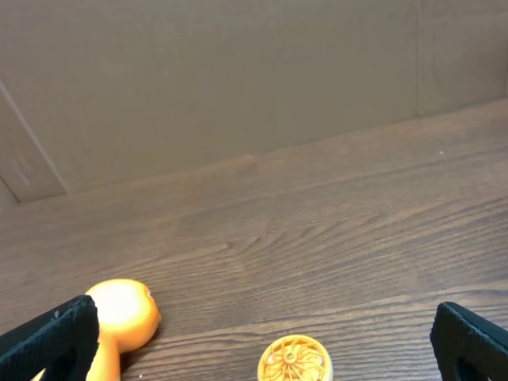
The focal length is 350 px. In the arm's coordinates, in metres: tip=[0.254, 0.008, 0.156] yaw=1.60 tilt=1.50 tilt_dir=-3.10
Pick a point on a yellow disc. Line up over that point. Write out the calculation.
Yellow disc: at (295, 358)
Spot straight below the gripper: below the image
Error right in the image ≈ -0.012 m
Error up in the image ≈ 0.082 m
Image right, in the arm's axes = (cos(yaw), sin(yaw)) = (cos(1.60), sin(1.60)) = (-0.029, 1.000)
Image up, in the arm's axes = (-sin(yaw), cos(yaw)) = (-1.000, -0.029)
Move = error right × image right + error up × image up = -0.012 × (-0.029, 1.000) + 0.082 × (-1.000, -0.029) = (-0.082, -0.014) m
Goal = tip + move = (0.254, 0.008) + (-0.082, -0.014) = (0.172, -0.006) m
Length of the move = √((-0.082)² + (-0.014)²) = 0.083 m
Already lined up (within 0.02 m)? 0.083 ≥ 0.02, so no
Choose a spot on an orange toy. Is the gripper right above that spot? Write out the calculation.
Orange toy: at (129, 316)
Spot straight below the gripper: below the image
Error right in the image ≈ -0.143 m
Error up in the image ≈ 0.125 m
Image right, in the arm's axes = (cos(yaw), sin(yaw)) = (cos(1.60), sin(1.60)) = (-0.029, 1.000)
Image up, in the arm's axes = (-sin(yaw), cos(yaw)) = (-1.000, -0.029)
Move = error right × image right + error up × image up = -0.143 × (-0.029, 1.000) + 0.125 × (-1.000, -0.029) = (-0.121, -0.147) m
Goal = tip + move = (0.254, 0.008) + (-0.121, -0.147) = (0.133, -0.139) m
Length of the move = √((-0.121)² + (-0.147)²) = 0.190 m
Lined up (within 0.02 m)? 0.190 ≥ 0.02, so no
